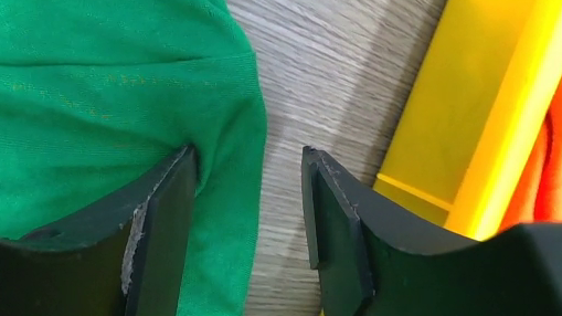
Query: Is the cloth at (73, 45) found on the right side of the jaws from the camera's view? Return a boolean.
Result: false
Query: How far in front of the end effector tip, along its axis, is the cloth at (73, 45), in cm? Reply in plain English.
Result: The fingertips would come level with the cloth at (73, 45) after a forward move of 1.5 centimetres.
